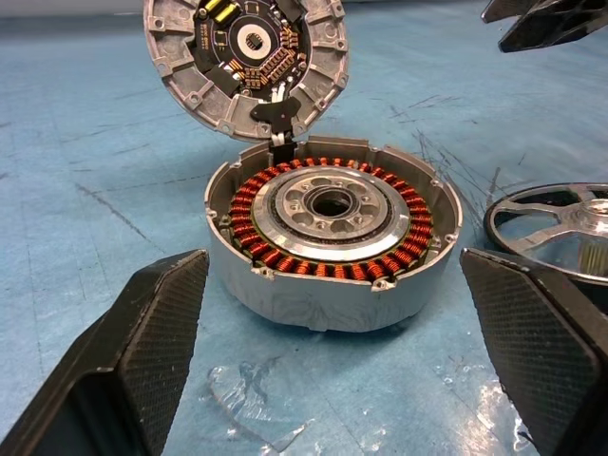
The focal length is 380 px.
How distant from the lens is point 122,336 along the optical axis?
0.063 meters

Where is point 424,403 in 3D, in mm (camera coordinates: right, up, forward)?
(38, -55, 120)

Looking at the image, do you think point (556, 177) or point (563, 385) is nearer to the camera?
point (563, 385)

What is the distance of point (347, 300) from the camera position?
4.63 inches

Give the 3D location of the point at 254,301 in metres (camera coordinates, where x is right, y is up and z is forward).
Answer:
(-0.018, -0.024, 0.129)

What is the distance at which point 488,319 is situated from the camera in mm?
93

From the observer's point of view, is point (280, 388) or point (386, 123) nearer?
point (280, 388)

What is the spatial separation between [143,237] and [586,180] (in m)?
0.252

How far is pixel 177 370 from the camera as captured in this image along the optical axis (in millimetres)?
81

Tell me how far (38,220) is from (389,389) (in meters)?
0.176

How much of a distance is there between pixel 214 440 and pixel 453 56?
43.2cm

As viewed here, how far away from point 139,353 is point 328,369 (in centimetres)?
7.9

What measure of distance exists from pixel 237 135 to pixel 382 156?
68 mm

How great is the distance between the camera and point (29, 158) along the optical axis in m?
0.221

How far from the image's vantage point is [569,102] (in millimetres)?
320

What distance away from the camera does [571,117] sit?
295mm

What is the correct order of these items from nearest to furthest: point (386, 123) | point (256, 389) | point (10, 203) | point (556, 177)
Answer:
point (256, 389) < point (10, 203) < point (556, 177) < point (386, 123)

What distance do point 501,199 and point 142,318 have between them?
182mm

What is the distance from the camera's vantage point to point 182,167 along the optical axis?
0.720 ft

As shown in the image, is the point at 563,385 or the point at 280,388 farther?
the point at 280,388

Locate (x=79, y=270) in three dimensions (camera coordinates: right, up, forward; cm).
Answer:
(-9.5, -1.6, 15.6)

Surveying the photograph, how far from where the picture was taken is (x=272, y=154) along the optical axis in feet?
0.577

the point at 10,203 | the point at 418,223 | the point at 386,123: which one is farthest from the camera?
the point at 386,123
